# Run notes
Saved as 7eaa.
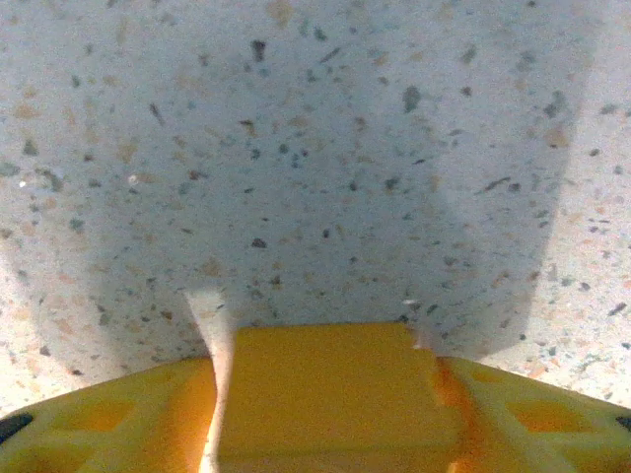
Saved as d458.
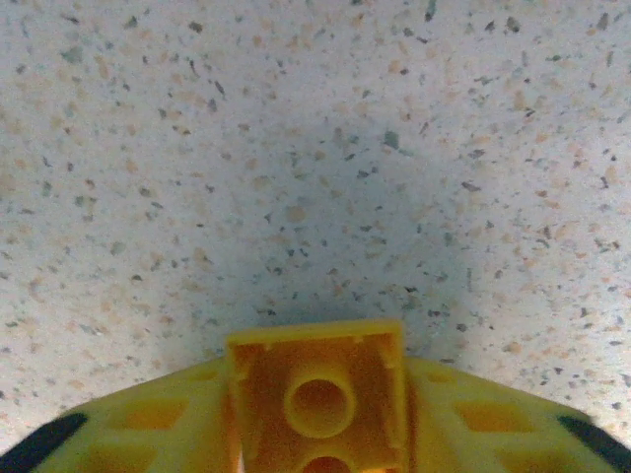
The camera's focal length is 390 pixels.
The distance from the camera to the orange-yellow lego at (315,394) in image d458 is 3.1 in.
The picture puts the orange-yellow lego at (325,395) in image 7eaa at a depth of 2.7 in.
